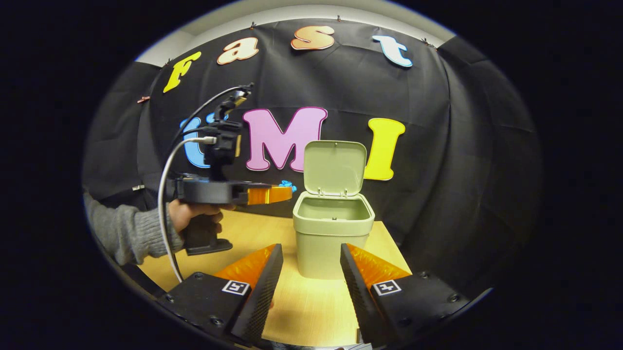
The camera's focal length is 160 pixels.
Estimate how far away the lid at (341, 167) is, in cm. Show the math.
Real span ≈ 18.4 cm
Edges: (304, 166), (363, 169)
Apparent span = √((363 - 304)² + (169 - 166)²) = 59 px
Distance = focal length × real span / apparent span = 160 × 18.4 / 59 = 49.9 cm
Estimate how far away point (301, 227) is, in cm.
34.7
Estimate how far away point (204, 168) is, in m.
0.64
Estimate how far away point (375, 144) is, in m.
0.56
